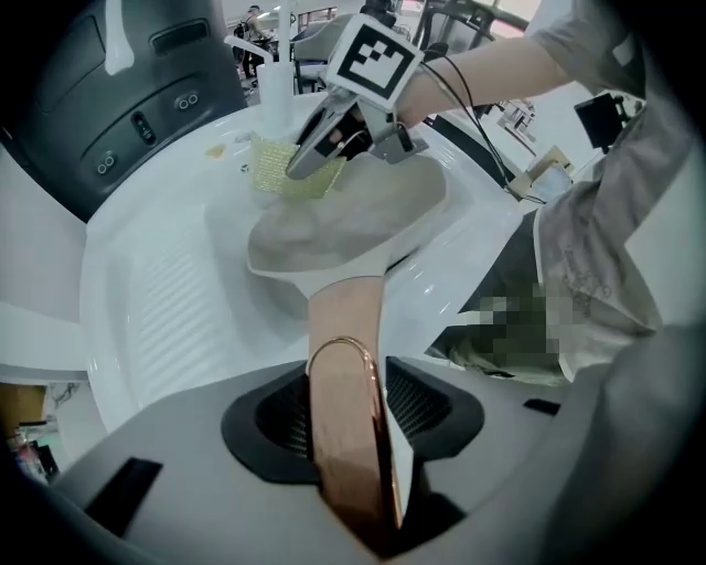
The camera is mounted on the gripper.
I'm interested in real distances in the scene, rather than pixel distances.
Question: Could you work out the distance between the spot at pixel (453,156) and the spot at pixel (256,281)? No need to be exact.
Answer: 39 centimetres

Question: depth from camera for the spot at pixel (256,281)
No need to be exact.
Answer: 18 centimetres

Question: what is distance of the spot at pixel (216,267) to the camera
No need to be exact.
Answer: 18 centimetres

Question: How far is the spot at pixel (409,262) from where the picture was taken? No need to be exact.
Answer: 17 centimetres

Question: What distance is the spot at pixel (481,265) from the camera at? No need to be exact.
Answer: 17 centimetres

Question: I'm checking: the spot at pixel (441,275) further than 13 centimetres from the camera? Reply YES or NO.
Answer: YES

